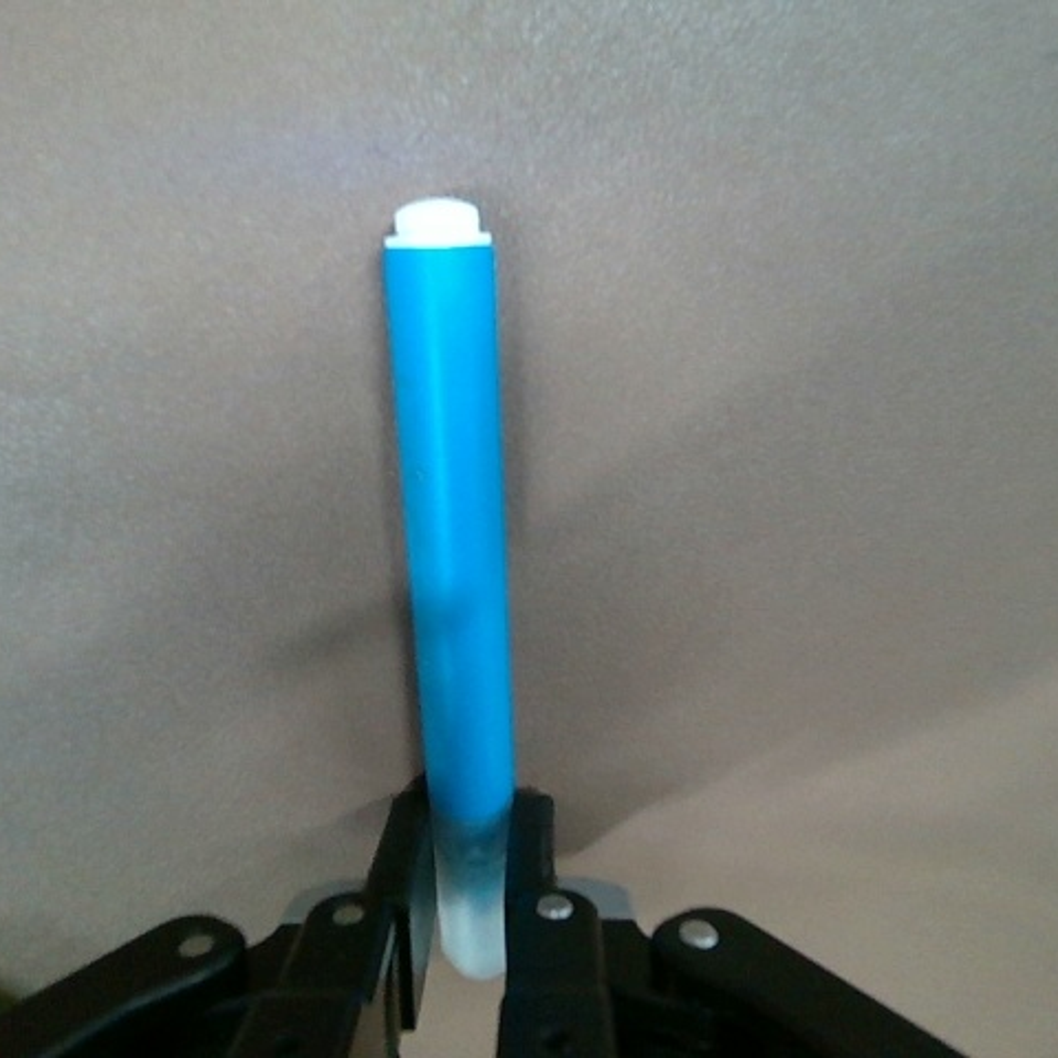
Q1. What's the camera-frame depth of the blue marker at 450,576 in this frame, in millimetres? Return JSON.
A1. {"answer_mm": 129}

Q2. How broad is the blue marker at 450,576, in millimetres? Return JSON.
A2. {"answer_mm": 15}

